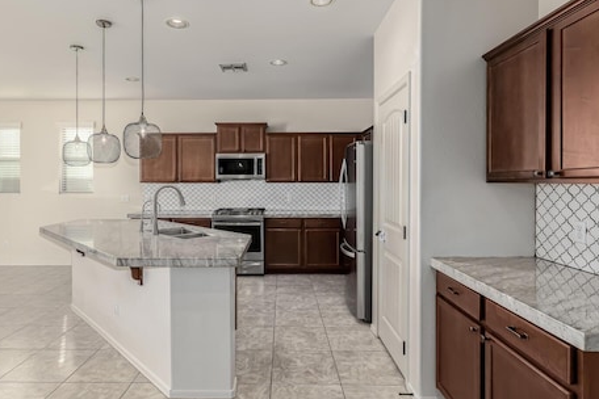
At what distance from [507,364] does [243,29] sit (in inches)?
121

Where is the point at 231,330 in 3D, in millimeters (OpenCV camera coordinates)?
(-431, 819, 2530)

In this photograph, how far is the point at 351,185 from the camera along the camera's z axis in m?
3.98

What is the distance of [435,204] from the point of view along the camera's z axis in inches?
97.2

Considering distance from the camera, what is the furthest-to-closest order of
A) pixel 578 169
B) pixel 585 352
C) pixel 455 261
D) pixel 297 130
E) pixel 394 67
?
pixel 297 130 > pixel 394 67 > pixel 455 261 > pixel 578 169 > pixel 585 352

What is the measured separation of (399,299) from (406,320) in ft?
0.57

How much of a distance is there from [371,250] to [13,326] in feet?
11.2

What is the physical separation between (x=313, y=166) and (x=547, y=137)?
4270 millimetres

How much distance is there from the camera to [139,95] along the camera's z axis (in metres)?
5.93

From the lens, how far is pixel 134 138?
9.74 feet

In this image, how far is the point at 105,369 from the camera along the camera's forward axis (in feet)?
9.44

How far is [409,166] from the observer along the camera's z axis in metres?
2.62

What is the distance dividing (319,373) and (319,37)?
9.29ft

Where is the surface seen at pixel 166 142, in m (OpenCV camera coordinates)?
(-2.05, -0.88, 6.01)

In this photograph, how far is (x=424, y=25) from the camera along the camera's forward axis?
2.43 metres

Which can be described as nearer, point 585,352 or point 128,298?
point 585,352

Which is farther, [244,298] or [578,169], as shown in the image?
[244,298]

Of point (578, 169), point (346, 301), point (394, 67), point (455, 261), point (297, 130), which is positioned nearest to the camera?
point (578, 169)

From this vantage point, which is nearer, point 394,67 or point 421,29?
point 421,29

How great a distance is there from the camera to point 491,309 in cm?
185

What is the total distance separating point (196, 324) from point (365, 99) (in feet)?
16.1

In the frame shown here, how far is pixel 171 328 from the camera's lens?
249 cm

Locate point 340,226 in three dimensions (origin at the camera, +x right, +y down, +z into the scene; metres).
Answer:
(0.59, 0.39, 5.91)
